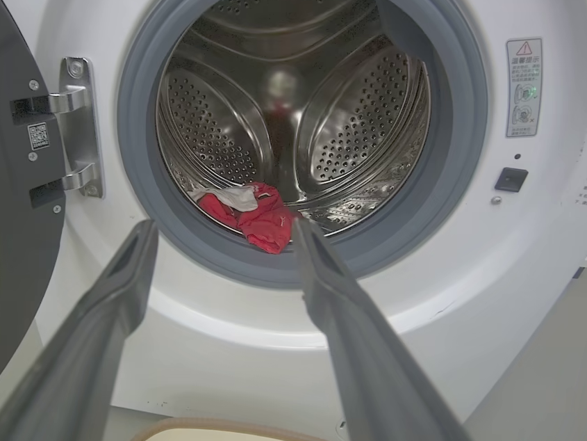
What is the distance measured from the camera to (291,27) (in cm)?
60.4

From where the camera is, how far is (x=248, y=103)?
0.664 m

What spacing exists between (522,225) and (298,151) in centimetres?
44.2

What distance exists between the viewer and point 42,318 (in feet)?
1.346

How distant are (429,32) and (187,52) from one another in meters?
0.480

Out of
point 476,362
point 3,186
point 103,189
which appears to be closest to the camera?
point 3,186

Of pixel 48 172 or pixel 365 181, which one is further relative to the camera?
pixel 365 181

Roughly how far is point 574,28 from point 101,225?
1.530ft

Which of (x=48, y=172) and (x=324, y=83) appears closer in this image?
(x=48, y=172)

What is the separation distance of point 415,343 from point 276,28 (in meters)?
0.541

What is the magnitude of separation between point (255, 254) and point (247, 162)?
1.156 ft

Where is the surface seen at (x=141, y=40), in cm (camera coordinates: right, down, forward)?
(-13.1, -15.6, 27.4)

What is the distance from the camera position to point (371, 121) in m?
0.718

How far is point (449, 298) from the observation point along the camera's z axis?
409 millimetres

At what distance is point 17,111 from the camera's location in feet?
0.778

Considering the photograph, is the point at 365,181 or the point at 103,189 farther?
the point at 365,181

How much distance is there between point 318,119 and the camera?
2.293ft

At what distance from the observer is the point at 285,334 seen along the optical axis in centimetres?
44.7

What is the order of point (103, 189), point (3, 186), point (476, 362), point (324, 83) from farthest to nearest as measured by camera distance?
point (324, 83) > point (476, 362) > point (103, 189) > point (3, 186)

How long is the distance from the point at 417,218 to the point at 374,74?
16.17 inches

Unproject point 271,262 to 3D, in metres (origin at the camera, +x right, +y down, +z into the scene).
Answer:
(-0.027, 0.052, 0.422)

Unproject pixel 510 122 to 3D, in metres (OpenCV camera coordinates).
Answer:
(0.186, -0.085, 0.325)

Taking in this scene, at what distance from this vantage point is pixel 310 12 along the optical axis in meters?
0.597
